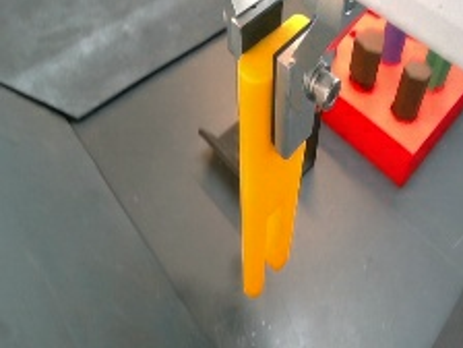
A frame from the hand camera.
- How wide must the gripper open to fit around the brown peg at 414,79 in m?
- 0.026 m
